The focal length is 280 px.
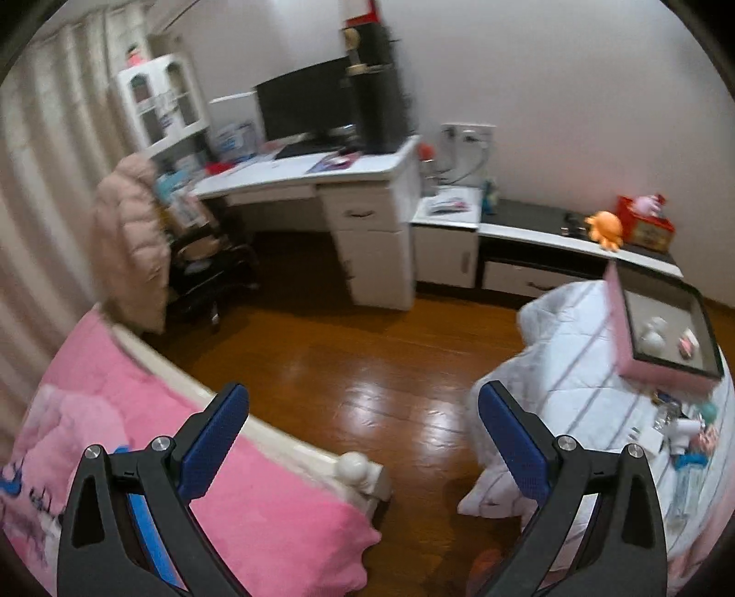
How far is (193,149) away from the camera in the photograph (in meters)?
1.616

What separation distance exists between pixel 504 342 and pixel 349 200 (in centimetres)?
91.7

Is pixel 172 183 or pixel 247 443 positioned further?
pixel 172 183

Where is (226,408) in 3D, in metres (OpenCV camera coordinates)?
(-0.049, 0.039, 0.090)

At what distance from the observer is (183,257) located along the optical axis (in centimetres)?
130.0

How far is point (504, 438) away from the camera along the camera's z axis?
0.273ft

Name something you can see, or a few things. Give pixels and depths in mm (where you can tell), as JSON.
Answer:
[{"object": "chair", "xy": [202, 276], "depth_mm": 1408}, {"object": "white desk", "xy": [322, 175], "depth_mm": 995}, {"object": "pink bed", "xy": [138, 436], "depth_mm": 450}, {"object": "pink-sided box", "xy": [618, 322]}, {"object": "white striped quilt", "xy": [584, 368], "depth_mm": 320}]

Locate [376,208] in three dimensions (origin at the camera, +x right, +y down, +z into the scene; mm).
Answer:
(60, -350, 1025)

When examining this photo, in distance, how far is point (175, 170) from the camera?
152.6 centimetres

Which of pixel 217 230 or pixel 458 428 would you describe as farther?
pixel 217 230

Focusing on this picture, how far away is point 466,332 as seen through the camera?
4.130 feet

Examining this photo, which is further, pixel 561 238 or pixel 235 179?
pixel 235 179

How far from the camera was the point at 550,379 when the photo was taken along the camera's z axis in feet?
1.088

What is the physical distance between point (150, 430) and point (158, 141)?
1.769m

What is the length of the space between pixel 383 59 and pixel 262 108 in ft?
2.438

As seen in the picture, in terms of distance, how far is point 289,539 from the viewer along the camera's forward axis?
0.305 m

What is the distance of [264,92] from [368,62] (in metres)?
0.651

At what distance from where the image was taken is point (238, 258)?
149.8 centimetres
